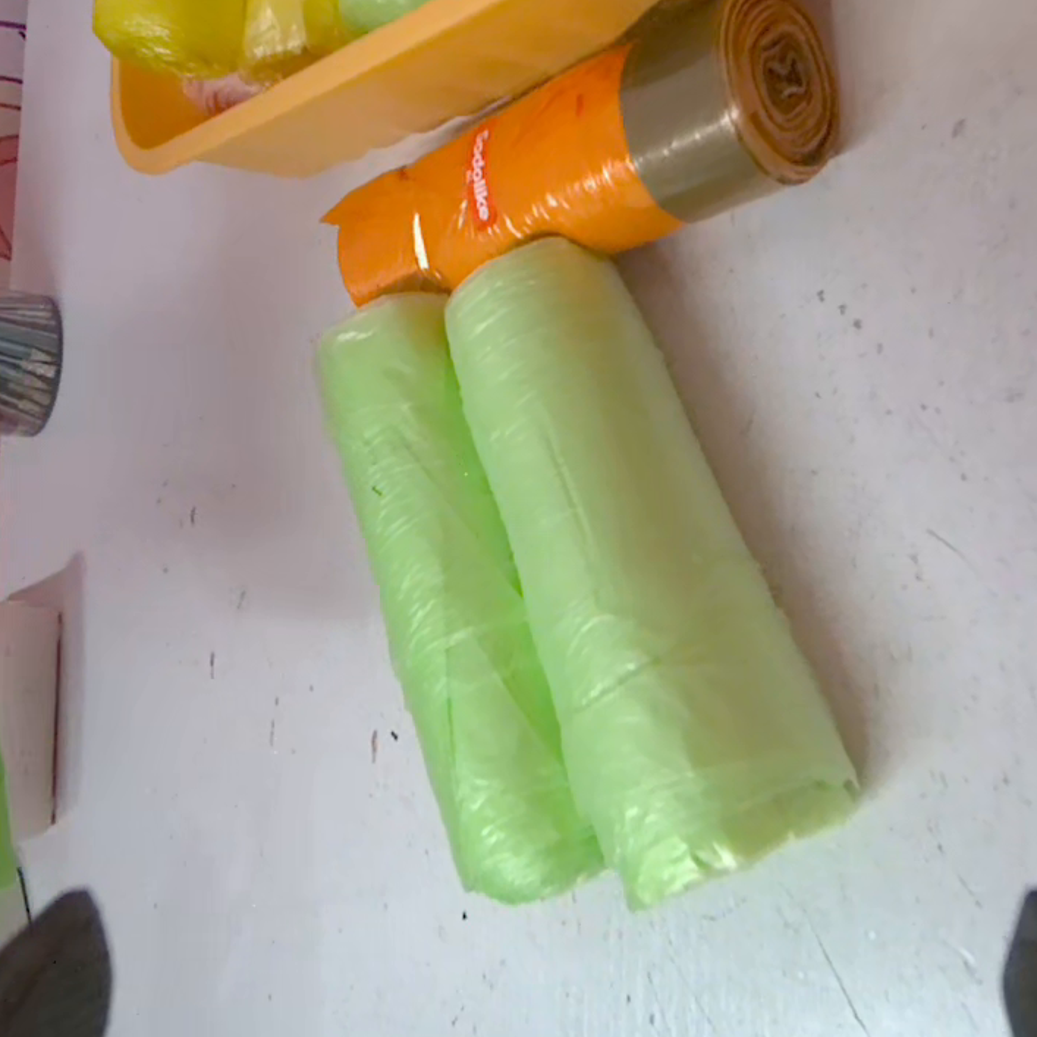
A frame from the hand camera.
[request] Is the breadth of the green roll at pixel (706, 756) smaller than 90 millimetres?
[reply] yes
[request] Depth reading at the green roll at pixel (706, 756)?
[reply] I'd estimate 189 millimetres.
